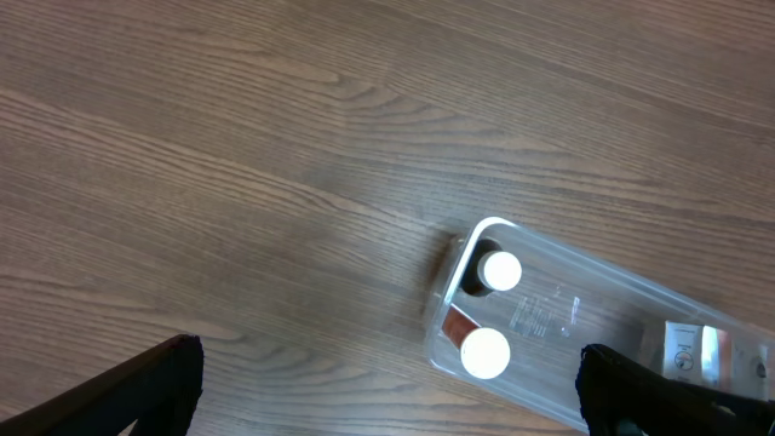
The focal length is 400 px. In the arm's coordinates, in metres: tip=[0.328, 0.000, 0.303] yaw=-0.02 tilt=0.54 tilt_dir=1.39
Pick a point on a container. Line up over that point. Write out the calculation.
Container: pixel (579, 303)
Spot straight below the gripper: (358, 273)
Offset right in the picture: about 0.236 m
Offset up in the picture: about -0.031 m
Picture right, in the arm's axes = (cos(yaw), sin(yaw)) = (cos(-0.02), sin(-0.02)) = (1.000, -0.020)
Picture up, in the arm's axes = (-sin(yaw), cos(yaw)) = (0.020, 1.000)
Move = offset right * picture right + offset up * picture up = 0.236 * (1.000, -0.020) + (-0.031) * (0.020, 1.000) = (0.235, -0.036) m
Goal = tip + move = (0.328, 0.000) + (0.235, -0.036) = (0.563, -0.036) m
Distance to move = sqrt(0.235^2 + (-0.036)^2) = 0.238 m
Lined up before moving (within 0.02 m)? 0.238 >= 0.02, so no
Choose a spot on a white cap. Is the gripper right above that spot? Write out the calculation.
White cap: pixel (486, 350)
Spot straight below the gripper: (358, 273)
Offset right in the picture: about 0.083 m
Offset up in the picture: about -0.041 m
Picture right, in the arm's axes = (cos(yaw), sin(yaw)) = (cos(-0.02), sin(-0.02)) = (1.000, -0.020)
Picture up, in the arm's axes = (-sin(yaw), cos(yaw)) = (0.020, 1.000)
Move = offset right * picture right + offset up * picture up = 0.083 * (1.000, -0.020) + (-0.041) * (0.020, 1.000) = (0.082, -0.043) m
Goal = tip + move = (0.328, 0.000) + (0.082, -0.043) = (0.410, -0.043) m
Distance to move = sqrt(0.082^2 + (-0.043)^2) = 0.093 m
Lined up (within 0.02 m)? 0.093 >= 0.02, so no
